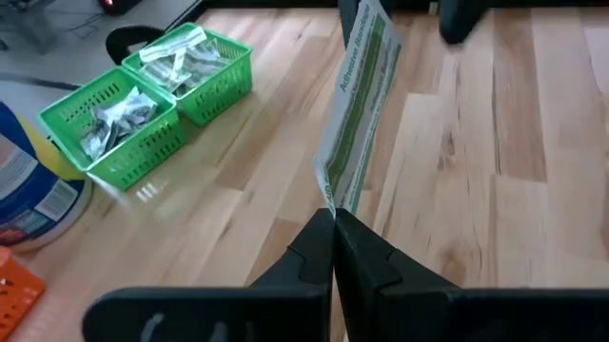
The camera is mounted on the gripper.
Operator: Ranking the point at column 45, row 46 and the point at column 71, row 95 by distance from the camera, which comes out farther?
Robot: The point at column 45, row 46.
Operator: What's the z-distance of the point at column 411, row 16 from the camera?
Robot: About 45.7cm.
Operator: Is the point at column 88, row 227 less than 41cm away from where the picture was taken?
Robot: Yes.
Operator: Depth reading at the point at column 129, row 198?
Robot: About 33.1cm.
Operator: camera to the point at column 200, row 307 distance pls
Robot: About 3.4cm.
Operator: How far away from the viewer does the point at column 427, row 96 sit?
Robot: About 34.9cm.
Operator: What distance separates the point at column 129, row 198 from the point at column 200, row 307?
Robot: About 34.7cm.
